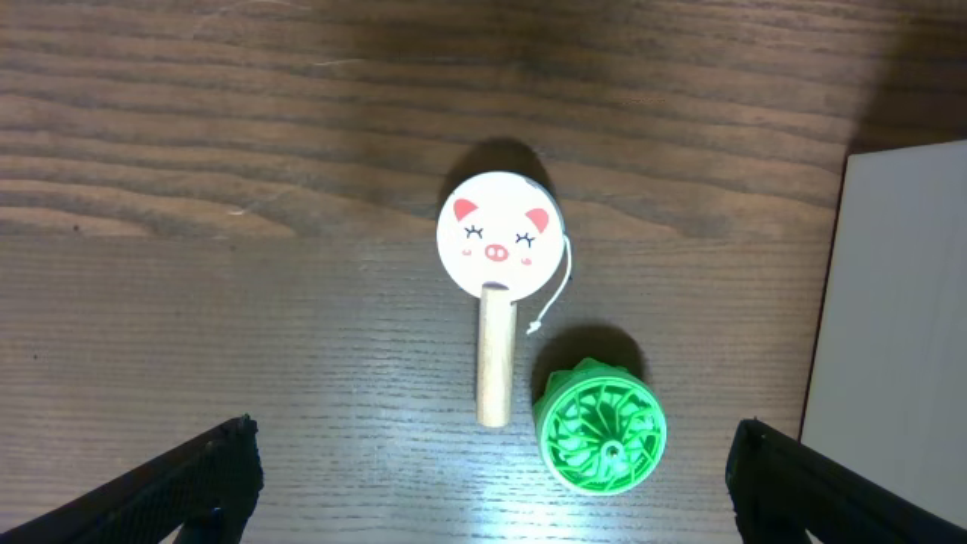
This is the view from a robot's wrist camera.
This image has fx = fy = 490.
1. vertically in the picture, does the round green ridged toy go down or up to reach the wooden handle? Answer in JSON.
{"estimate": "up"}
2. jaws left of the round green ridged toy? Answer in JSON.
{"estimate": true}
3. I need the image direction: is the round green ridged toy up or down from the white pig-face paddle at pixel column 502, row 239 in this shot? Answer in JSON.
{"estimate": "down"}
